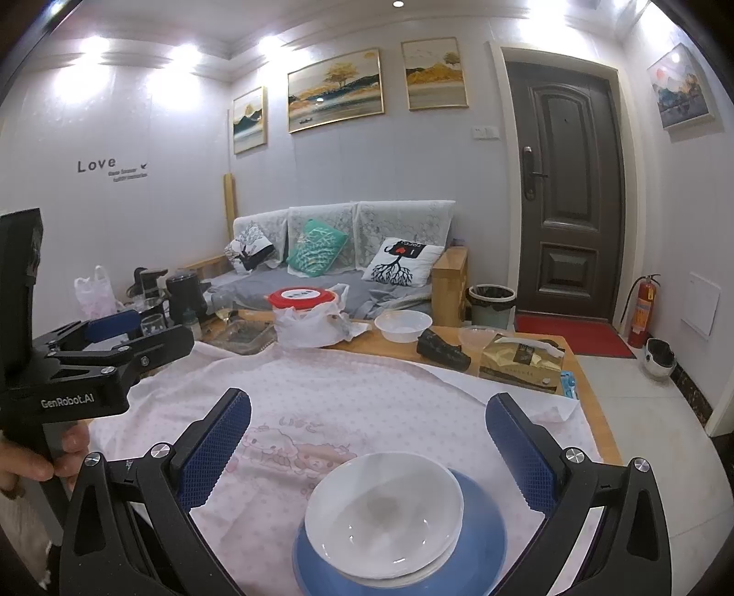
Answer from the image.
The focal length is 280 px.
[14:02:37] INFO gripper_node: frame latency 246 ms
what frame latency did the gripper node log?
246 ms
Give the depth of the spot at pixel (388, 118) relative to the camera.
Approximately 158.3 cm.
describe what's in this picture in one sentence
A gripper is open over white bowls on a blue plate on a cloth-covered table, in a living room with a sofa, framed paintings and a dark door.
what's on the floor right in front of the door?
A red mat
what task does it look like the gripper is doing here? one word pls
Stacking
